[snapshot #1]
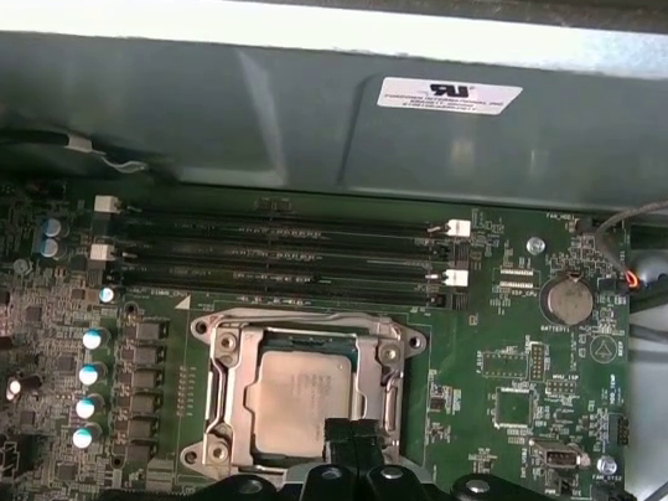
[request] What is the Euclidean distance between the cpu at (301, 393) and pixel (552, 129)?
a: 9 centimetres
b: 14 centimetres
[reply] b: 14 centimetres
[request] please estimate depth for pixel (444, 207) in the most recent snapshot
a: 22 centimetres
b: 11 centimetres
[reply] a: 22 centimetres
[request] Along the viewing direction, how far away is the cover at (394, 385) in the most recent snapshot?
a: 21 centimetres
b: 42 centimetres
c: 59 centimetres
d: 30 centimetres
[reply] a: 21 centimetres
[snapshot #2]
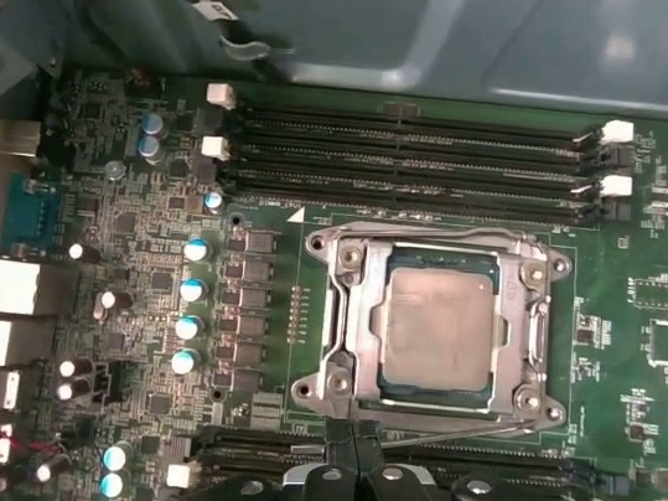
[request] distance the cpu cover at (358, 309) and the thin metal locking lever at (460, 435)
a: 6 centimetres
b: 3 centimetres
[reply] a: 6 centimetres
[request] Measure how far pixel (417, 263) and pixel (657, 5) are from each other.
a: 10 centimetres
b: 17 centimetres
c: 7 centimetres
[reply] a: 10 centimetres
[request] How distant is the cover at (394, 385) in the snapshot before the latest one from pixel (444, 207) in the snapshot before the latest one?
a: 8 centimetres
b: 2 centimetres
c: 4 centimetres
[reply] a: 8 centimetres
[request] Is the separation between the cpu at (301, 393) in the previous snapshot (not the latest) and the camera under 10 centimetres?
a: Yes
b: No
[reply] b: No
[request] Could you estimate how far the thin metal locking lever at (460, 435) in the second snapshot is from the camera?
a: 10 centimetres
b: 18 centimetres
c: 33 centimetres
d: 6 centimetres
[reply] b: 18 centimetres
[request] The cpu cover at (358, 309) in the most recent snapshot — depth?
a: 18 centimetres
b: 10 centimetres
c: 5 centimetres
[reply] a: 18 centimetres
